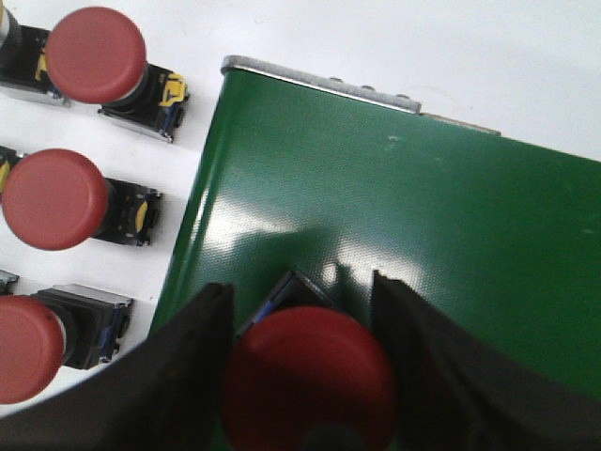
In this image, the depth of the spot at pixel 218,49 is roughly 255 millimetres.
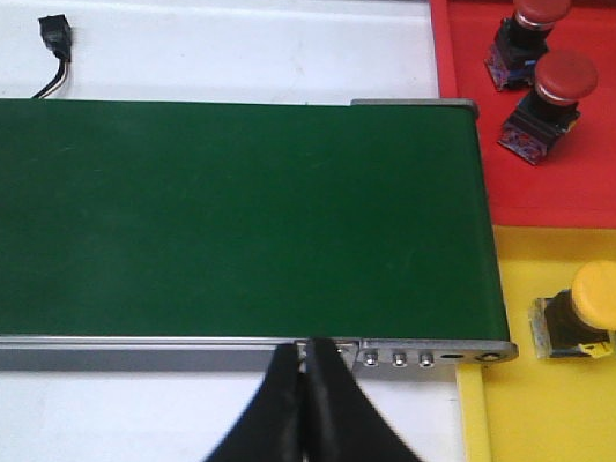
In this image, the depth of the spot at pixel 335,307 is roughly 294 millimetres.
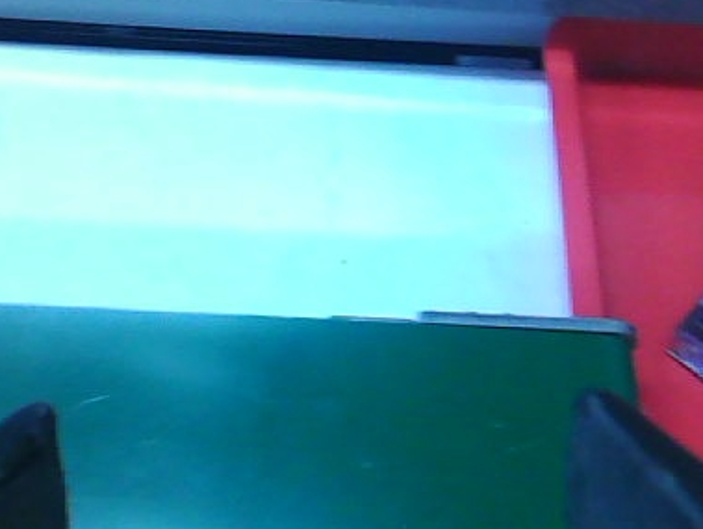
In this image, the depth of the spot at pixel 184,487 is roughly 305 millimetres.
